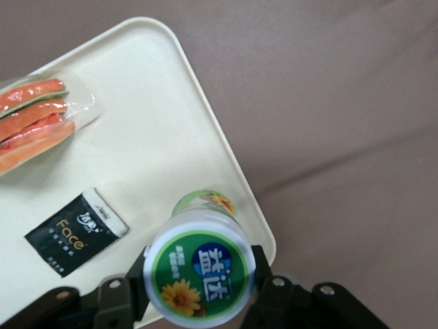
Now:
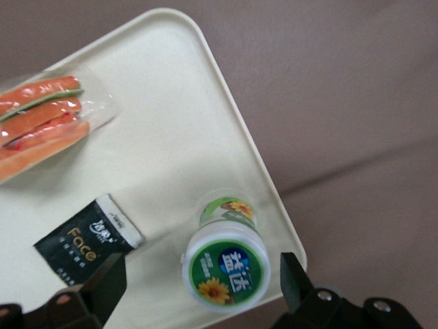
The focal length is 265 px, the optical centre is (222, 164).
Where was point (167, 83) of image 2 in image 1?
[147, 86]
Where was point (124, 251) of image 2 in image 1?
[109, 240]
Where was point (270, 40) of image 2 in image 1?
[241, 46]
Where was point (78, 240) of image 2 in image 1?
[66, 231]
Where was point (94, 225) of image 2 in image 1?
[81, 216]
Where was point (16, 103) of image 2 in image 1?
[5, 107]
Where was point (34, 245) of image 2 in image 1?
[24, 236]
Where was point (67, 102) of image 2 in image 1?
[53, 104]
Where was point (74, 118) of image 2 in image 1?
[60, 119]
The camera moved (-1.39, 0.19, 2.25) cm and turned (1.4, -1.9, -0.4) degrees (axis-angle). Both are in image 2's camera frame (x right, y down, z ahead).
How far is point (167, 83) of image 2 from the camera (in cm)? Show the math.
In image 1: (147, 86)
Lens distortion: small
Corrected for the turn = (147, 86) rotated by (-1.4, 1.9, 0.4) degrees = (157, 93)
Disparity in x = 157 - 167 = -10 px
Pixels from centre = 157 - 222 = -65 px
Depth = (focal length * move right - pixels from centre * move ahead) / disparity = (265 * (-1.39) - (-65) * 2.25) / (-10) = (-368.35 - (-146.25)) / (-10) = -222.1 / (-10) = 22.2 cm
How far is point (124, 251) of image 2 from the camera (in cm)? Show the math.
In image 1: (109, 240)
Lens distortion: small
Corrected for the turn = (109, 240) rotated by (-1.4, 1.9, 0.4) degrees = (118, 245)
Disparity in x = 118 - 124 = -6 px, too small to triangulate
Estimated depth ≈ 22.2 cm
